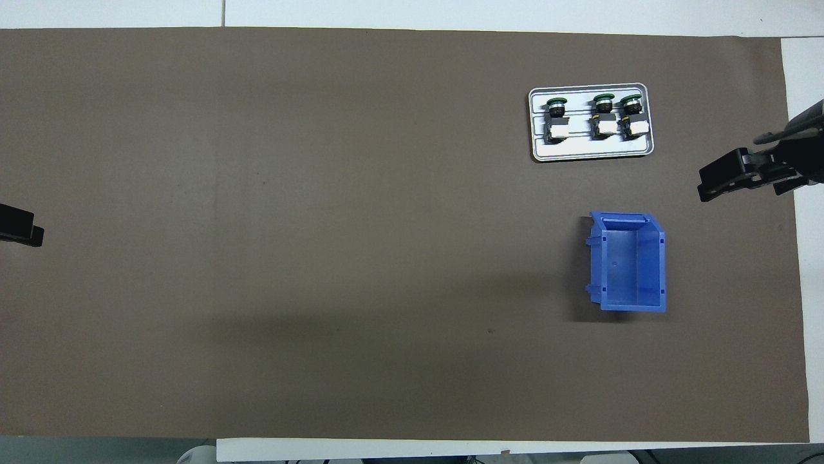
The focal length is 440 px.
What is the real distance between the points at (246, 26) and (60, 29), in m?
0.377
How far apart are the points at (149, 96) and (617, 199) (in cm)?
94.4
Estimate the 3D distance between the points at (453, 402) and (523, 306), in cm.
22.2
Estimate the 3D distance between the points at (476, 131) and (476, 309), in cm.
34.9
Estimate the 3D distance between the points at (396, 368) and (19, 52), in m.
0.978
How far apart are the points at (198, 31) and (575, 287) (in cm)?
90.1
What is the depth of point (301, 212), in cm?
85.2
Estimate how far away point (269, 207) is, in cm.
85.4
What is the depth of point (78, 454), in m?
1.570
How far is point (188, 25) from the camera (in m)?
0.885
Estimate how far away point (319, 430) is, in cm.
81.7
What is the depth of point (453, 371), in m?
0.831
